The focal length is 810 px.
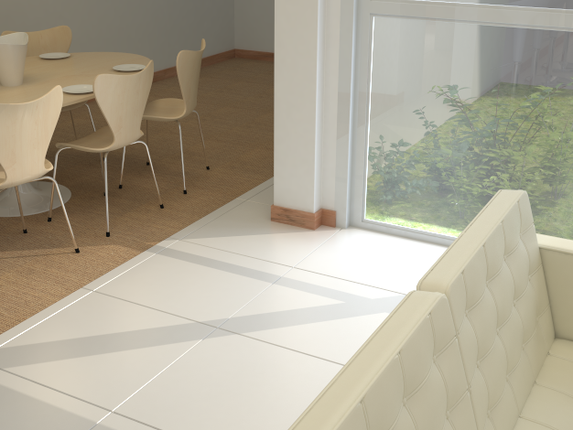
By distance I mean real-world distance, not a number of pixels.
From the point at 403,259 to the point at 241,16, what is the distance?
5660 millimetres

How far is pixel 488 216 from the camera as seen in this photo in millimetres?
2280

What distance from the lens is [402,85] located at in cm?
420

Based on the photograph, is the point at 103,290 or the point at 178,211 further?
the point at 178,211

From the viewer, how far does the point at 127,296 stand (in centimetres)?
378

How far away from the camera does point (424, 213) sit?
4379 millimetres

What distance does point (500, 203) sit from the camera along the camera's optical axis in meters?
2.37

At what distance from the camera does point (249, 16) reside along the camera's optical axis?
911cm

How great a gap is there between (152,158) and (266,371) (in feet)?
9.46

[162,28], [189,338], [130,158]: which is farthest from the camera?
[162,28]

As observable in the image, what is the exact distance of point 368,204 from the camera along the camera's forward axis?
453 centimetres

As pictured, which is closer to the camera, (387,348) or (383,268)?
(387,348)

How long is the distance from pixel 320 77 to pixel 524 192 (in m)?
2.02

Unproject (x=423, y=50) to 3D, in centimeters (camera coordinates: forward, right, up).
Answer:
(409, 69, 83)

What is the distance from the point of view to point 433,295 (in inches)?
71.8

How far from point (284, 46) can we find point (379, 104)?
59 cm

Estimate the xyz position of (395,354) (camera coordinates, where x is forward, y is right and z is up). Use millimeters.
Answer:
(1593, 212, -271)

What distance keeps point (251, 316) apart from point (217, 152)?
2489mm

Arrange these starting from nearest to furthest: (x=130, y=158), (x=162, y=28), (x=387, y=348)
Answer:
(x=387, y=348), (x=130, y=158), (x=162, y=28)

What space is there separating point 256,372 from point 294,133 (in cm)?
162

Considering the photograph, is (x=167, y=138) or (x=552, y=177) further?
(x=167, y=138)

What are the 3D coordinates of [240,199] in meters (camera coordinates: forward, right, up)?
(4.99, -0.29, 0.09)

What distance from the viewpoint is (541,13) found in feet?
12.3
